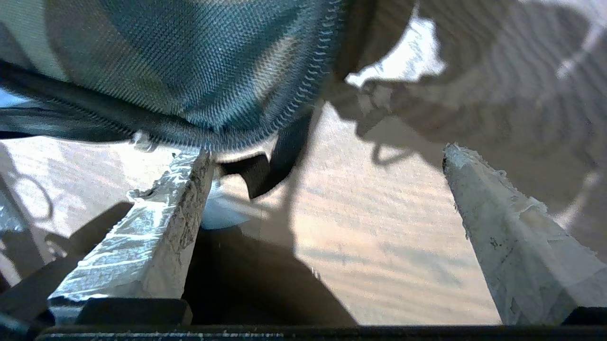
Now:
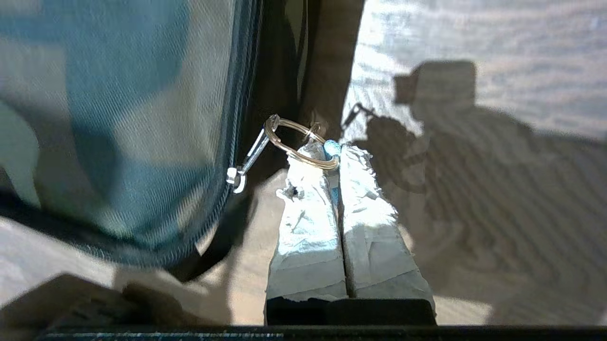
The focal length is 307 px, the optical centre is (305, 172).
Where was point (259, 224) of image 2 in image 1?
[323, 139]
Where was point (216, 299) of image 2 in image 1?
[277, 223]
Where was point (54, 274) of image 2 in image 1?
[113, 203]
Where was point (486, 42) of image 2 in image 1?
out of view
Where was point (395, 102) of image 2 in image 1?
out of view
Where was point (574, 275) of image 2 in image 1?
out of view
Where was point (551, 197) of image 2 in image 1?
out of view
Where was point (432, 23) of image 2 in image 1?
out of view
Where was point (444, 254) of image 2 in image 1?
[553, 164]
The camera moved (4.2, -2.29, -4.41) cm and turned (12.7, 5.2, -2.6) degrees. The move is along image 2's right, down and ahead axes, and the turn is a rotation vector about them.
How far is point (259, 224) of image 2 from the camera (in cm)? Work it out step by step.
Same point in image 1: (323, 139)
Lens distortion: small
With the camera's turn undone = (323, 139) rotated by (-12.7, -5.2, 2.6) degrees = (295, 208)
Parallax in x = 295 - 259 = 36 px
Pixels from centre = 295 - 305 = -10 px
Depth = (focal length * move right - pixels from centre * move ahead) / parallax = (307 * 4.2 - (-10) * (-4.41)) / 36 = (1289.4 - 44.1) / 36 = 1245.3 / 36 = 34.6 cm
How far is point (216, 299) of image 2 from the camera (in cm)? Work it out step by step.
Same point in image 1: (277, 223)
Lens distortion: small
With the camera's turn undone = (277, 223) rotated by (-12.7, -5.2, 2.6) degrees = (242, 296)
Parallax in x = 242 - 216 = 26 px
Pixels from centre = 242 - 305 = -63 px
Depth = (focal length * move right - pixels from centre * move ahead) / parallax = (307 * 4.2 - (-63) * (-4.41)) / 26 = (1289.4 - 277.83) / 26 = 1011.57 / 26 = 38.9 cm
